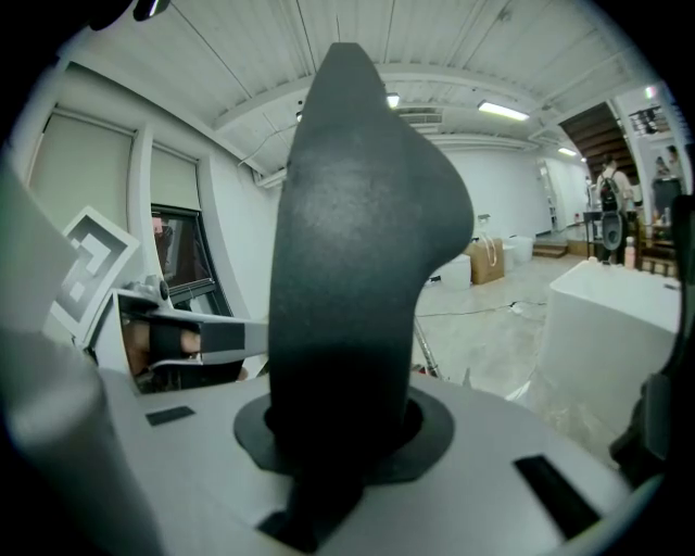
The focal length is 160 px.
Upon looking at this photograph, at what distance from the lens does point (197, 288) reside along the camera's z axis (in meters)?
1.231

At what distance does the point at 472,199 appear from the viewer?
2572mm

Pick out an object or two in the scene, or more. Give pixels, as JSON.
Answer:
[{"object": "nozzle", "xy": [354, 251]}]

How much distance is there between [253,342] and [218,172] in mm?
2341

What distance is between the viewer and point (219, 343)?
8.6 cm

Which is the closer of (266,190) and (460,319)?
(460,319)

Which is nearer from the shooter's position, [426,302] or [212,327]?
[212,327]

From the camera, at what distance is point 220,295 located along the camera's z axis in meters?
1.492

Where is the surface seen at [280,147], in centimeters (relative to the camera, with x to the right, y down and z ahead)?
(-102.5, -198.6, 195.7)

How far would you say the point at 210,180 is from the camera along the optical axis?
50.65 inches

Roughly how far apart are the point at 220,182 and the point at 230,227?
22.36 inches

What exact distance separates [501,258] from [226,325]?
3.136 metres

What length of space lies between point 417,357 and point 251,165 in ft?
10.407

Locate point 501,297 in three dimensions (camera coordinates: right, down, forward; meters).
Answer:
(1.877, 0.216, 1.591)

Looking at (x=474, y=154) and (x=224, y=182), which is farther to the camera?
(x=474, y=154)

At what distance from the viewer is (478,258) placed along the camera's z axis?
6.716ft

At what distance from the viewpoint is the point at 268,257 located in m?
2.198

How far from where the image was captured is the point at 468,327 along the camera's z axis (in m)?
1.353
